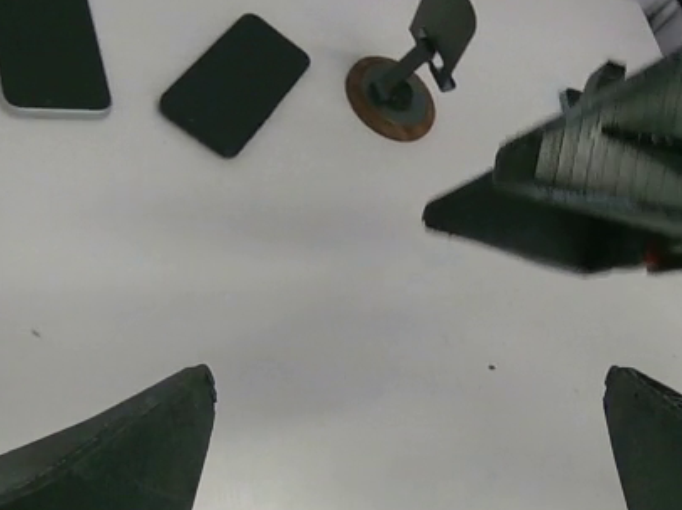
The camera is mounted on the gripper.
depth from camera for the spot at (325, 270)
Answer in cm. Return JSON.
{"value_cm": 53.1}
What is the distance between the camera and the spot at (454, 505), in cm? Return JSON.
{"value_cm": 48.5}
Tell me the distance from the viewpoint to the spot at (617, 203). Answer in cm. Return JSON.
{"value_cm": 18.6}
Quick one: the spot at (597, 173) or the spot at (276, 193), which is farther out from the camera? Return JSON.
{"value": "spot at (276, 193)"}
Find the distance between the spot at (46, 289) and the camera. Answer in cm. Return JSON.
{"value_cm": 44.3}
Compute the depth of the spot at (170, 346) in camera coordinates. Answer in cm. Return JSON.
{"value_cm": 45.8}
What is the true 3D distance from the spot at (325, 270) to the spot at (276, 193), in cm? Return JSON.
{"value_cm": 7.4}
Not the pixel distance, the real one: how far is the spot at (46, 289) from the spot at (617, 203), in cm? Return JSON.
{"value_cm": 37.4}
